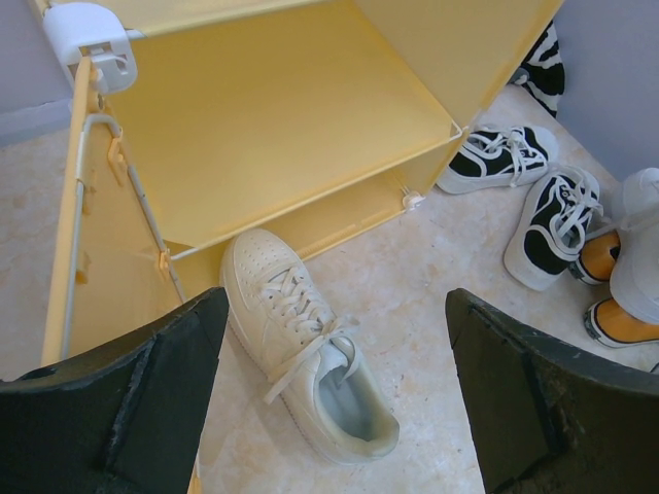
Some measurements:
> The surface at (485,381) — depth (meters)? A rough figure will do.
0.11 m
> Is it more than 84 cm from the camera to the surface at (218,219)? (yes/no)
no
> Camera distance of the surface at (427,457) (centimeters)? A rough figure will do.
44 cm
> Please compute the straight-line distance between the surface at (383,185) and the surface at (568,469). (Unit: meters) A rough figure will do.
0.54 m
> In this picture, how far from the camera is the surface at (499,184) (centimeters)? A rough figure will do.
63 cm
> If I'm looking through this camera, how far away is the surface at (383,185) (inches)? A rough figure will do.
23 in
